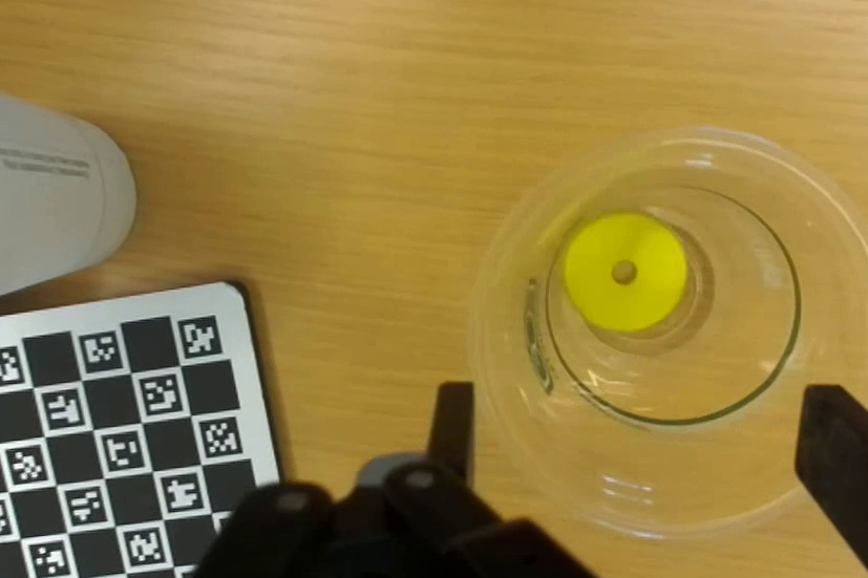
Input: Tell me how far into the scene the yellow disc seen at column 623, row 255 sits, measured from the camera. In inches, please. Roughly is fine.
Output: Depth: 8 in.
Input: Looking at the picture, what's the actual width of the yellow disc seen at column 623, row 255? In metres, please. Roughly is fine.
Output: I'd estimate 0.03 m.
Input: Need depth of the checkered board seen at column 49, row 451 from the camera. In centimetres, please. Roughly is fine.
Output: Somewhere near 30 cm.
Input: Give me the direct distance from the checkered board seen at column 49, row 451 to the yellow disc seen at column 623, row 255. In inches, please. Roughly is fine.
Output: ~10 in
